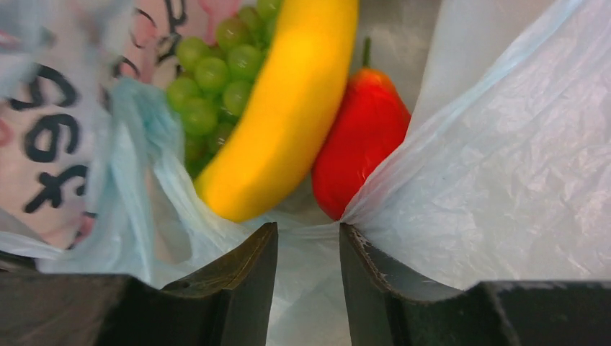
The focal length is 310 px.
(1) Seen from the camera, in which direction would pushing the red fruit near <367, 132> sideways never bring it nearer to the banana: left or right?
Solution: right
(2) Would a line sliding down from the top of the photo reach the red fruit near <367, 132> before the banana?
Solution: yes
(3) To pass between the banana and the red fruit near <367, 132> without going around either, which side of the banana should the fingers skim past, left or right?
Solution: right
